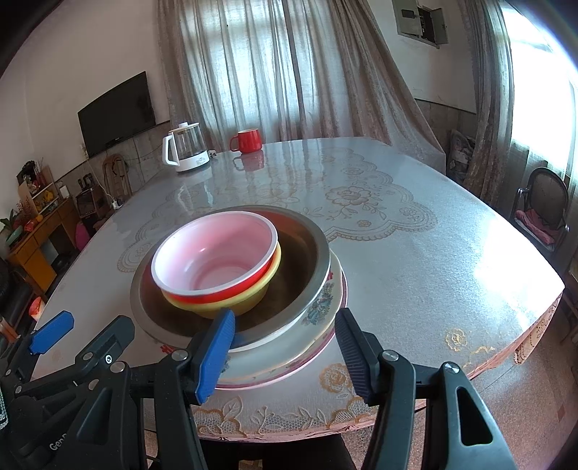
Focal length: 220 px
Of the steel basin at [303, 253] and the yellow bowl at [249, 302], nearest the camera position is the yellow bowl.
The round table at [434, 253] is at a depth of 0.249 m.
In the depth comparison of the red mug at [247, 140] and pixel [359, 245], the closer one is pixel [359, 245].
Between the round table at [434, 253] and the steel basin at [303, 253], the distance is 0.191 m.
